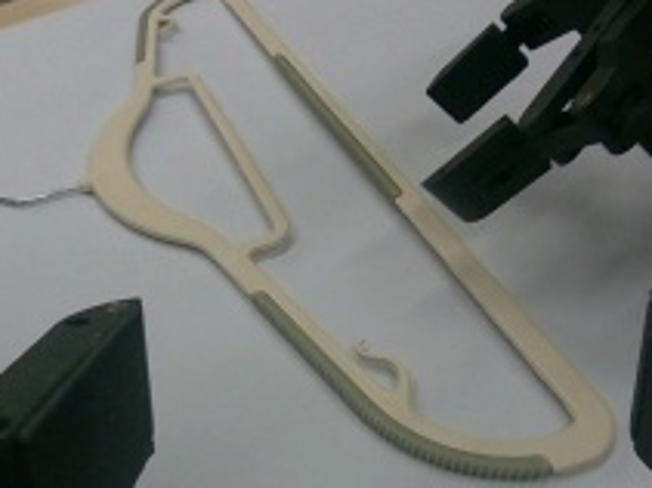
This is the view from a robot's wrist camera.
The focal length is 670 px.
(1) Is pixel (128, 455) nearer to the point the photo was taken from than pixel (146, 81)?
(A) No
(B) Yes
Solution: B
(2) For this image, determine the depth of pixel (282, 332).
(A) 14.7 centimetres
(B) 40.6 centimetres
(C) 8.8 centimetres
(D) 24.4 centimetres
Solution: D
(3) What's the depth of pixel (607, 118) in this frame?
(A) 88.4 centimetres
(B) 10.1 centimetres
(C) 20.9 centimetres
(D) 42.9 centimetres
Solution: C
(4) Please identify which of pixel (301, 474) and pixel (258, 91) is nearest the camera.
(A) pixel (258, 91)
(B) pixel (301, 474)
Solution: B
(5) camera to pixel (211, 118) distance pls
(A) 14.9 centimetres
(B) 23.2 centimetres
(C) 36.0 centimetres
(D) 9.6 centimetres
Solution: C
